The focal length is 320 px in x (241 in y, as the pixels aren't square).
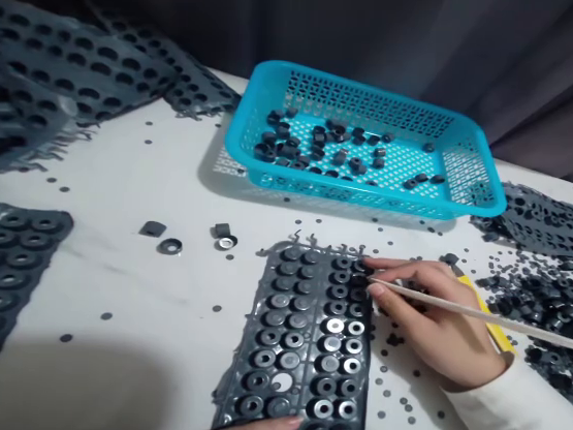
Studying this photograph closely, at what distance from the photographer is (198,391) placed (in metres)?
0.214

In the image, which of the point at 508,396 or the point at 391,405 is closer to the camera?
the point at 508,396

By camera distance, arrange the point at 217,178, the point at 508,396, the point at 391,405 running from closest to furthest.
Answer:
the point at 508,396 → the point at 391,405 → the point at 217,178

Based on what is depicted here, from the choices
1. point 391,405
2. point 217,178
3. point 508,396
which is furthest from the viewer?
point 217,178

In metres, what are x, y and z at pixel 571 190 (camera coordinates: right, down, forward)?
(0.459, -0.055, 0.445)

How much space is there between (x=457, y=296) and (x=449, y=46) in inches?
13.29

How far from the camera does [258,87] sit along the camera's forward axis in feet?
1.082

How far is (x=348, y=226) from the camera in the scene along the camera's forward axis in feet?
1.038

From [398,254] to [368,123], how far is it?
0.759ft

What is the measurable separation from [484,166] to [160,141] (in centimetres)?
34.2

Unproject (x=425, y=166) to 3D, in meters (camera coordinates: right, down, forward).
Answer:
(0.184, -0.086, 0.402)

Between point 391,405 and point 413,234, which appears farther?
point 413,234

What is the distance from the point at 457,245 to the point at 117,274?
1.043ft

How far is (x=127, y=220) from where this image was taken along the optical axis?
28.2 centimetres

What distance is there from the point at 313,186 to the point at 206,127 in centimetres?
13.8

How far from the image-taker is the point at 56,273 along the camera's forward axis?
0.826ft

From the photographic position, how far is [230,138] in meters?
0.278

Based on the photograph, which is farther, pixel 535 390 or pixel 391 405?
pixel 391 405

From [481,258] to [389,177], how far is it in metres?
0.163

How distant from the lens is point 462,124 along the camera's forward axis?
15.25 inches

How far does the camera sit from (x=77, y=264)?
10.13 inches

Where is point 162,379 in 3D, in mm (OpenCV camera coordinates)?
(-75, 138, 215)

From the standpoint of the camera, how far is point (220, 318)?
24.5 cm
